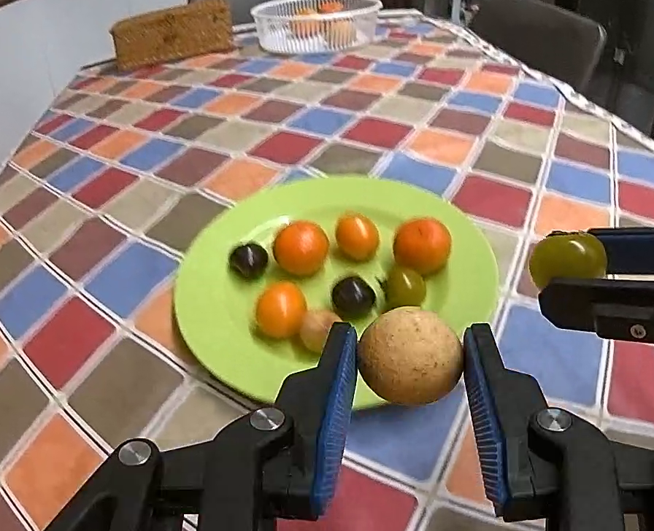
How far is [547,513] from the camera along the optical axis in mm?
66

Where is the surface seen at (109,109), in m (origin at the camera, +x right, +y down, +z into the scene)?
(-0.368, -0.240, 0.645)

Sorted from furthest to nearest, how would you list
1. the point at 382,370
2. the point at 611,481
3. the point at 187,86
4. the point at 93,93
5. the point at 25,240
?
the point at 93,93 > the point at 187,86 > the point at 25,240 > the point at 382,370 > the point at 611,481

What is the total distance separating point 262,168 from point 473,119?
265 millimetres

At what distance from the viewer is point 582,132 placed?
18.71 inches

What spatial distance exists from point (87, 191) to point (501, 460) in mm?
497

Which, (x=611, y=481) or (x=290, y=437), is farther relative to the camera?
(x=290, y=437)

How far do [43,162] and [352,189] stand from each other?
0.460 m

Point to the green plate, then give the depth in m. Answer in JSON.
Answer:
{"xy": [211, 311], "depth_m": 0.288}

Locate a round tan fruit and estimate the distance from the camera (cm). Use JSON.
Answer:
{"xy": [412, 365], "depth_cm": 11.1}

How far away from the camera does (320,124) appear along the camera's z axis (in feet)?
1.697

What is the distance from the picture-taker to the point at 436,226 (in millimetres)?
296

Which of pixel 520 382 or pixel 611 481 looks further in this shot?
pixel 520 382

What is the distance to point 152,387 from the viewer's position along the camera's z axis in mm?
264

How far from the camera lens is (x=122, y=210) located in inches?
16.38

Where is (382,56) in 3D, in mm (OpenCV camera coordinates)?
(88, -366, 725)

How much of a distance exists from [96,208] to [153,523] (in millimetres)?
422

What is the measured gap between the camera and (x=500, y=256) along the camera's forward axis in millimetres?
324

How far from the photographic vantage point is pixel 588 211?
35.7 cm
